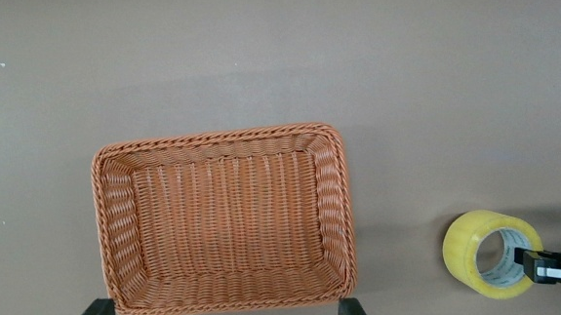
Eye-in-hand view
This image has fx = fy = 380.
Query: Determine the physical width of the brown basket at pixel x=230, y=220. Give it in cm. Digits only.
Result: 23.1
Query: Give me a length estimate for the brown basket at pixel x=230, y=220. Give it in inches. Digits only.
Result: 13.0
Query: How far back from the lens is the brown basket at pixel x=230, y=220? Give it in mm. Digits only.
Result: 552
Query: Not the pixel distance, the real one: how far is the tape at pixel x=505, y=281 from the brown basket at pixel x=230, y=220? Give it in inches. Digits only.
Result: 15.6
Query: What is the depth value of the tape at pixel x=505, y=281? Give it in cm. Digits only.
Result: 52.4
